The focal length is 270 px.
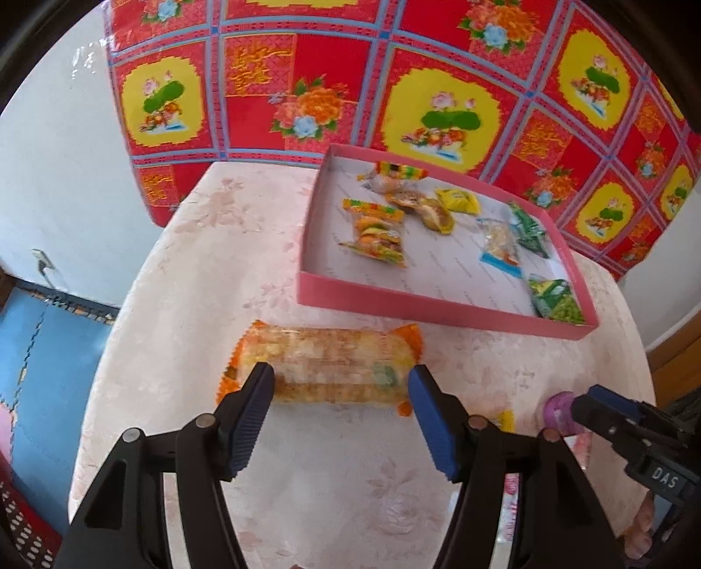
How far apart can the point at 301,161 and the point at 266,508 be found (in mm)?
295

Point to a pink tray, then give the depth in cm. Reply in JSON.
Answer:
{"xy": [438, 309], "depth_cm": 15.7}

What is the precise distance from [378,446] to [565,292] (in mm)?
189

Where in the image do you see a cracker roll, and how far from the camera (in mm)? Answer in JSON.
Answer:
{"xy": [324, 363], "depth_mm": 129}

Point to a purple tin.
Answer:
(559, 412)

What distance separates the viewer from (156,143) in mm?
219

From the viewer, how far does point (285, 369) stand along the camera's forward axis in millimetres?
125

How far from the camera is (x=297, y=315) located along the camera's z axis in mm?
164

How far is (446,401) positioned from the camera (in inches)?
3.38

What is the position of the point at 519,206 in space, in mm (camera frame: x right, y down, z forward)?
(199, -101, 235)

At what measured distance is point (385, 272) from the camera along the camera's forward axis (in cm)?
19.2

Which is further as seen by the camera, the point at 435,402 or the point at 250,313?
the point at 250,313

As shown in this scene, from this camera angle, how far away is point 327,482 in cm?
11.3

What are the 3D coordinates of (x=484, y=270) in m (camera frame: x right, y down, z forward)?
(0.129, -0.025, 0.213)

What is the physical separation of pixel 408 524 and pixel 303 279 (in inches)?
5.92

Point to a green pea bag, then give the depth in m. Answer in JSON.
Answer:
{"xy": [557, 302], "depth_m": 0.162}

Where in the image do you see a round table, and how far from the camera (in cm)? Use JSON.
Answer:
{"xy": [184, 315], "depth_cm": 14.7}

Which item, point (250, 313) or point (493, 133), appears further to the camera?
point (493, 133)

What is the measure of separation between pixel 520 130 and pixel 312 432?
0.319m

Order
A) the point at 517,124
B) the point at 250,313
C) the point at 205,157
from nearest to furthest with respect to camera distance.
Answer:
the point at 250,313 → the point at 517,124 → the point at 205,157

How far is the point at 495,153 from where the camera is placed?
0.714ft

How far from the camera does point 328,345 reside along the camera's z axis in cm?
13.4
